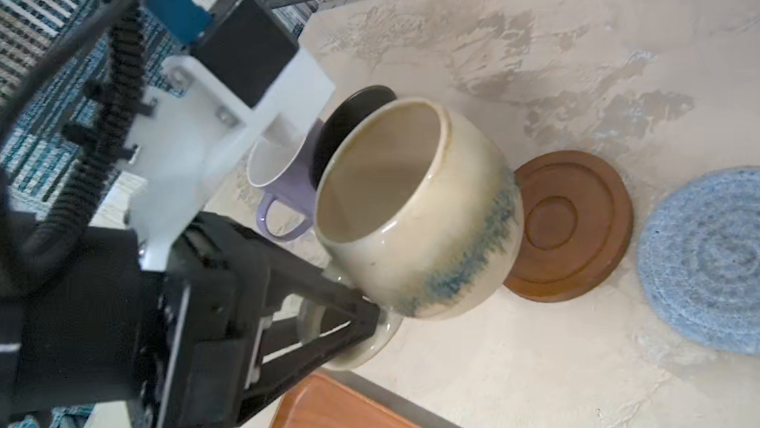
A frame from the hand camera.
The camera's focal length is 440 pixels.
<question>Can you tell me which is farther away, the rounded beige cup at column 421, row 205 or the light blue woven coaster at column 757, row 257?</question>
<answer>light blue woven coaster</answer>
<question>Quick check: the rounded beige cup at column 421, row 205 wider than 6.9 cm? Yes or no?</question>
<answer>Yes.</answer>
